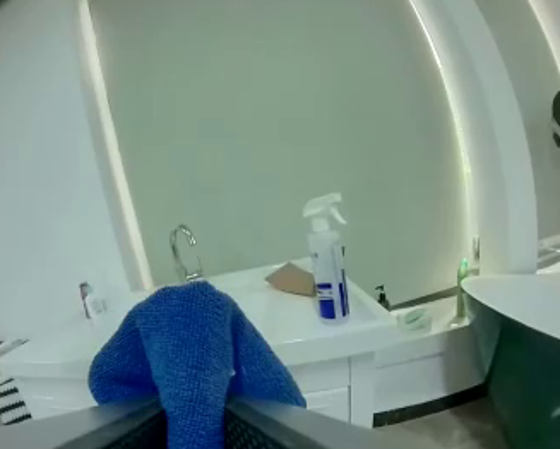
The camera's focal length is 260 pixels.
From this vantage point, how far off is the spot at x=389, y=400 (millimetres)?
Around 985 millimetres.
From this vantage point, how far off is the blue cloth located at x=190, y=398 (millimetres)?
Around 72 millimetres.
From this vantage point, how far off is the cabinet located at x=315, y=331 (millimetres)?
Around 457 millimetres.
From this vantage point, how far off is the spot at x=314, y=290 (millimetres)?
Around 690 millimetres.
From this vantage point, how far off is the spot at x=86, y=167 (millimetres)?
Around 858 millimetres.
